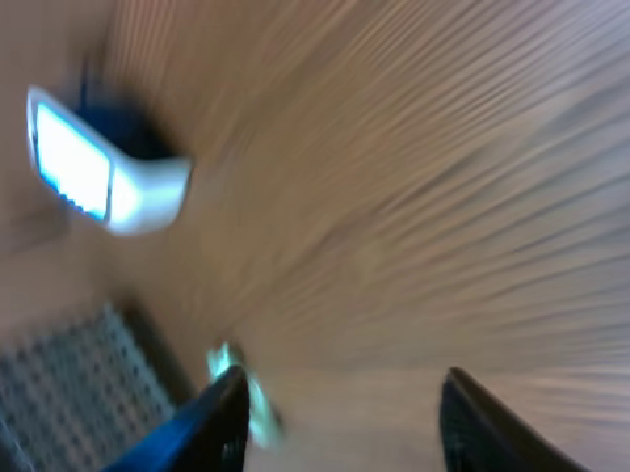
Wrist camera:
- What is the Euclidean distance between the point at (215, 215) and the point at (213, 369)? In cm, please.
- about 30.0 cm
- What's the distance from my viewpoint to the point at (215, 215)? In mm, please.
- about 411 mm
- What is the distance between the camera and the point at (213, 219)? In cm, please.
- about 41.7 cm
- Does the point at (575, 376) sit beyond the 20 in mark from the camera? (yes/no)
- no
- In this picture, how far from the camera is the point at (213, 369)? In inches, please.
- about 24.4 in
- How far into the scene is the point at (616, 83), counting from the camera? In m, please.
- about 0.142 m
